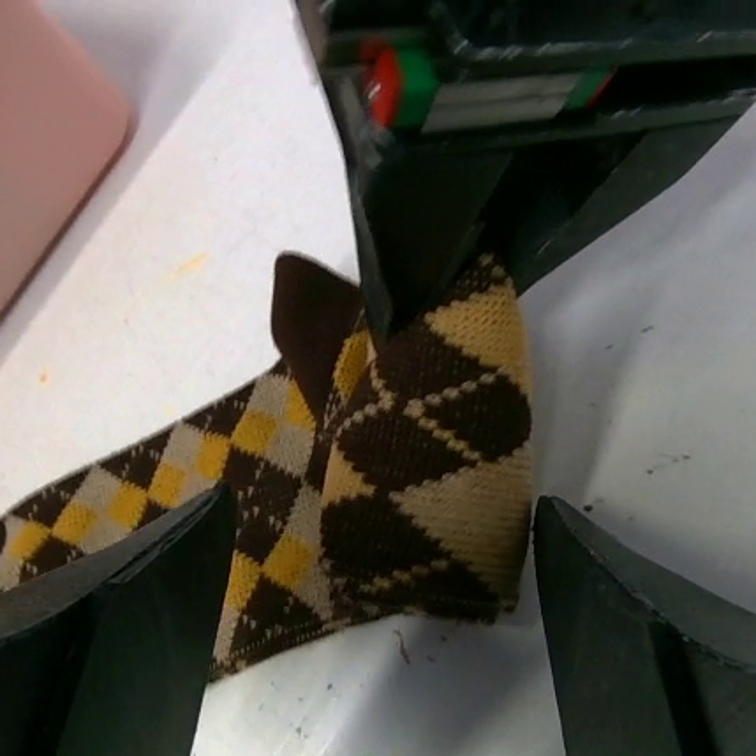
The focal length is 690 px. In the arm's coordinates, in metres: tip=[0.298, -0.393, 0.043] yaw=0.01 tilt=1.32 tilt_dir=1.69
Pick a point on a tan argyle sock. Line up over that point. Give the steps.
Tan argyle sock: at (376, 466)
Spot straight below the gripper: (384, 509)
Gap right in the image ≈ 0.003 m
Gap up in the image ≈ 0.006 m
Image right, in the arm's axes = (cos(yaw), sin(yaw)) = (cos(0.01), sin(0.01)) = (1.000, 0.010)
Image up, in the arm's axes = (-sin(yaw), cos(yaw)) = (-0.010, 1.000)
Move = gap right · image right + gap up · image up = 0.003 · (1.000, 0.010) + 0.006 · (-0.010, 1.000) = (0.003, 0.006) m
Target = tip + move = (0.298, -0.393) + (0.003, 0.006) = (0.301, -0.387) m
Distance to move = √(0.003² + 0.006²) = 0.007 m
Lined up before the move (within 0.02 m)? 0.007 < 0.02, so yes
